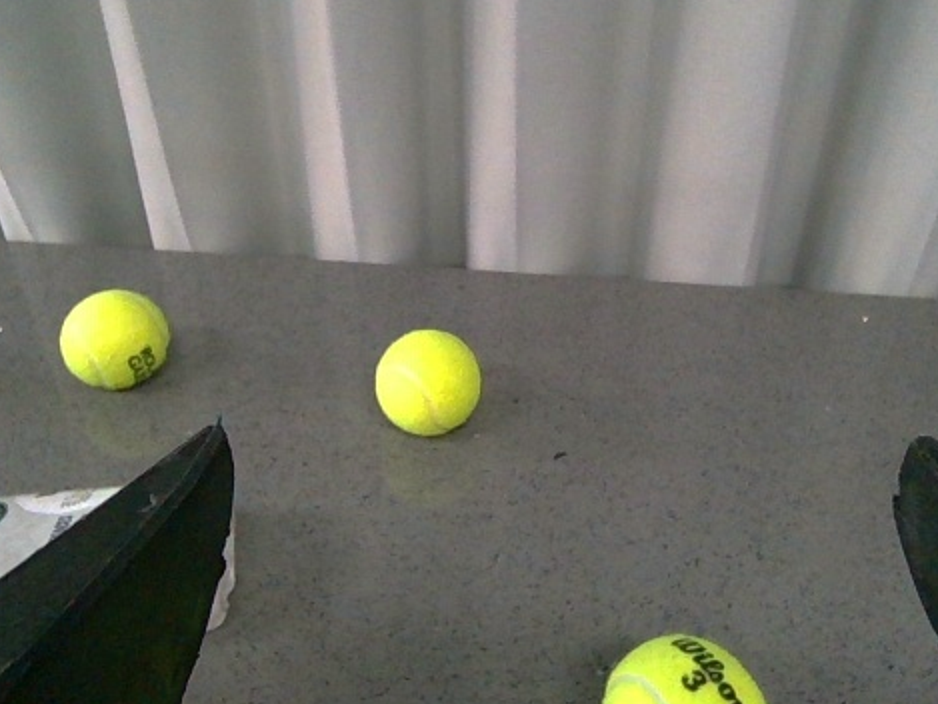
Is the tennis ball near 679,691 inside 500 millimeters of the manipulator's finger tips? Write 1 for yes and 0 for no.
=> 1
